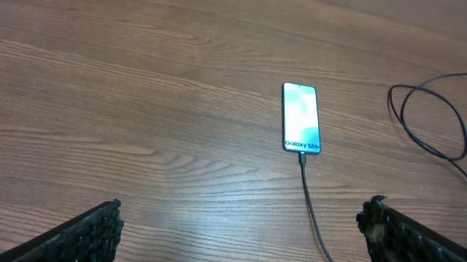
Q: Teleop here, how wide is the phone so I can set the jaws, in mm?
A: 75 mm
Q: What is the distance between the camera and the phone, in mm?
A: 466 mm
